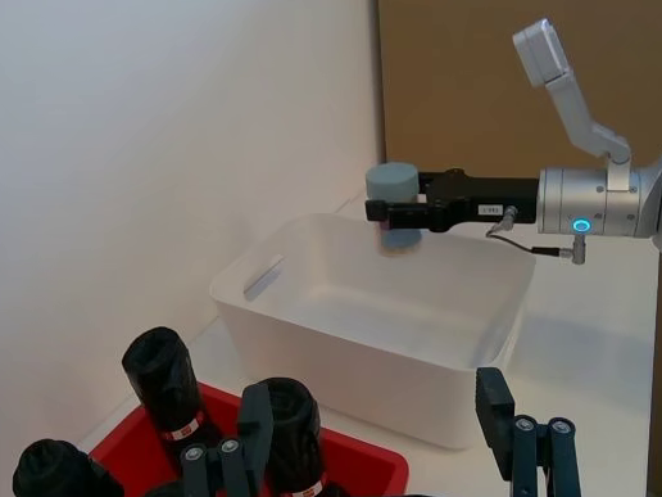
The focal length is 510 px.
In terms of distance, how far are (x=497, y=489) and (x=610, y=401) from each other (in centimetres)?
16.4

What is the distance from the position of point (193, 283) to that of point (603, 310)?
505mm

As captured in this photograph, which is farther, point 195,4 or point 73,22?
point 195,4

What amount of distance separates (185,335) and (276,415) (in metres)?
0.344

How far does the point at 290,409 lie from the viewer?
0.323m

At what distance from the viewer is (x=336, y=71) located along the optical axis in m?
0.816

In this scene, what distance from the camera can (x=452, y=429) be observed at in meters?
0.441

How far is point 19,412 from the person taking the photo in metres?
0.466

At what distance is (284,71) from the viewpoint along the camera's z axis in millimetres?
699

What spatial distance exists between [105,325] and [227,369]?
0.144 meters

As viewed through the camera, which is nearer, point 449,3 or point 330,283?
point 330,283

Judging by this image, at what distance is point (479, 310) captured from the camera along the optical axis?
1.930 feet

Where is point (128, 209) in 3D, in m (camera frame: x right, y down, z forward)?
(-0.206, -0.040, 0.524)

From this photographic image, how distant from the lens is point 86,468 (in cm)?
32.2

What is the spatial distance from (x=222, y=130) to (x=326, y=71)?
25.3 centimetres

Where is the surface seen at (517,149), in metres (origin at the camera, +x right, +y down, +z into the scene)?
(0.319, -0.169, 0.843)

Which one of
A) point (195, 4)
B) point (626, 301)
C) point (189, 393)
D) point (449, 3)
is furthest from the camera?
point (449, 3)

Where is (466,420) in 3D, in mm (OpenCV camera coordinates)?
(116, 146, 431)

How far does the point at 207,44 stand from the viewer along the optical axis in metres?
0.568

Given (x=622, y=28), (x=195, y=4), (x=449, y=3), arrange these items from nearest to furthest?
(x=195, y=4), (x=622, y=28), (x=449, y=3)

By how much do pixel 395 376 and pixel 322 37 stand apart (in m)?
0.547

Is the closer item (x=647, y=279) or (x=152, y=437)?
(x=152, y=437)

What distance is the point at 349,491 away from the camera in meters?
0.418
